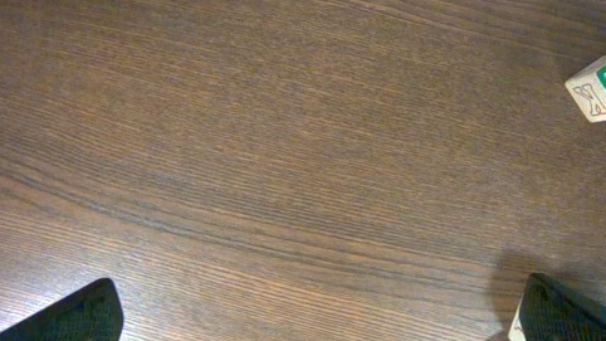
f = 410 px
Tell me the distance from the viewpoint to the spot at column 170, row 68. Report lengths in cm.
That's 26.5cm.
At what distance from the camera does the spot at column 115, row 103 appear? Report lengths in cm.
Maybe 26.9cm.
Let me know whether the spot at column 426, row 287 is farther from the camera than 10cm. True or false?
true
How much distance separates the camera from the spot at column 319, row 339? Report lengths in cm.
Roughly 25.7cm from the viewpoint.
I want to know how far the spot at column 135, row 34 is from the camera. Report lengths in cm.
The camera is 26.7cm from the spot at column 135, row 34.
